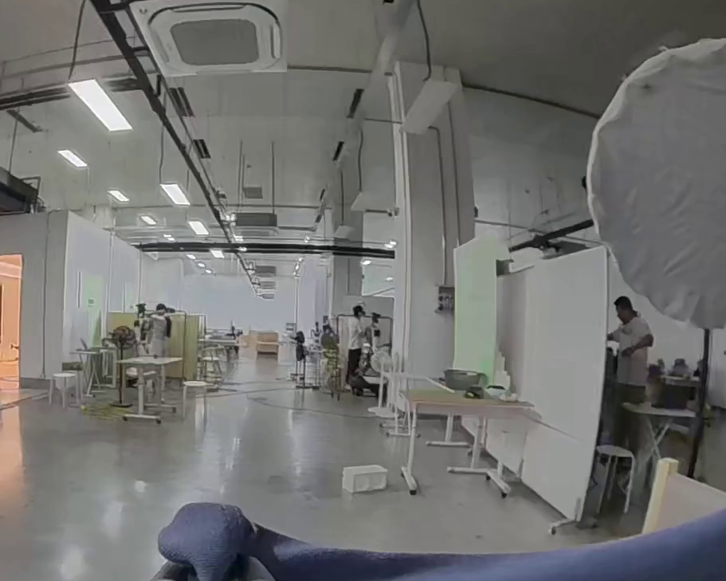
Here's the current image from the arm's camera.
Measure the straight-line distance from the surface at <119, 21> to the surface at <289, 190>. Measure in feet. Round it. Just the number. 18
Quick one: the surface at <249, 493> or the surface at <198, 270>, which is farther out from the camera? surface at <198, 270>
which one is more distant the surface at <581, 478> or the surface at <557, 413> surface at <557, 413>
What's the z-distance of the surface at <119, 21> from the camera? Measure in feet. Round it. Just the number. 10
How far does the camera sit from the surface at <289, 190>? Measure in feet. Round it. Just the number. 28
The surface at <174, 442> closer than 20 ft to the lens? yes
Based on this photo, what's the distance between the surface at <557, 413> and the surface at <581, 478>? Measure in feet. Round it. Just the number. 2
